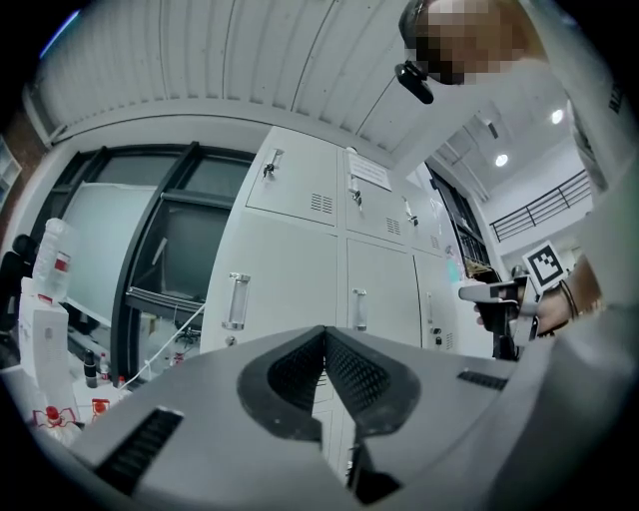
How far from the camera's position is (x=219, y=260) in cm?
29.1

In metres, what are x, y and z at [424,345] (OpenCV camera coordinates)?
(0.352, 0.313, 0.411)

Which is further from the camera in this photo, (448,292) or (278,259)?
(448,292)

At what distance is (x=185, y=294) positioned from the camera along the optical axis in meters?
0.864

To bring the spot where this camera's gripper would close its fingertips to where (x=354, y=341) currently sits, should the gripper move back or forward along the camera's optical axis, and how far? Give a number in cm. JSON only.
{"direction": "back", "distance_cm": 2.5}

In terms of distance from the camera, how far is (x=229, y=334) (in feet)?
0.819

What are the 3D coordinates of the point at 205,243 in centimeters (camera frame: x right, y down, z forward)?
(-89.6, -9.0, 98.5)

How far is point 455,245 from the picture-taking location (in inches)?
35.08

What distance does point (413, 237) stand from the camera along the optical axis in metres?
0.564

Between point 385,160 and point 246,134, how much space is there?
4.815 ft

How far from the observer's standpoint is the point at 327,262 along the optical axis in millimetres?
383

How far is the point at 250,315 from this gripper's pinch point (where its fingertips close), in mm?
233

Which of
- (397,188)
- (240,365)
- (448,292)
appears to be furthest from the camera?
(397,188)

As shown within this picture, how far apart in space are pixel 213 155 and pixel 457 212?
523.4cm

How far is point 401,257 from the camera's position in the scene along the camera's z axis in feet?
1.622

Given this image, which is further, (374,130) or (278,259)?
(374,130)

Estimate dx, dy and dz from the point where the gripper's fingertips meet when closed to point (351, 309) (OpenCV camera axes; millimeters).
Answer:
(68, 87, 254)

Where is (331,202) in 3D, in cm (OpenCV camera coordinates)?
(3.1, -16.7, 46.1)

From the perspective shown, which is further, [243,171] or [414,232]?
[243,171]

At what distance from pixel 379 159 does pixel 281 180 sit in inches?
59.74

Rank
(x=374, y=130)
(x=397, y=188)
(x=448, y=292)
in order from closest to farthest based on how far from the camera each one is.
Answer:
(x=448, y=292), (x=397, y=188), (x=374, y=130)

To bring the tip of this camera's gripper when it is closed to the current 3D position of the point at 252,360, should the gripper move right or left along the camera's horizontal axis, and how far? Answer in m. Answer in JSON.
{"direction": "left", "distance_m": 0.042}

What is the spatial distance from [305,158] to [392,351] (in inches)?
23.29

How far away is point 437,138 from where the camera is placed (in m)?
1.001

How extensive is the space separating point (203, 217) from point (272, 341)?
1358mm

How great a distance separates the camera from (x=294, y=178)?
438 mm

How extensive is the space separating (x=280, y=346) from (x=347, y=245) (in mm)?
372
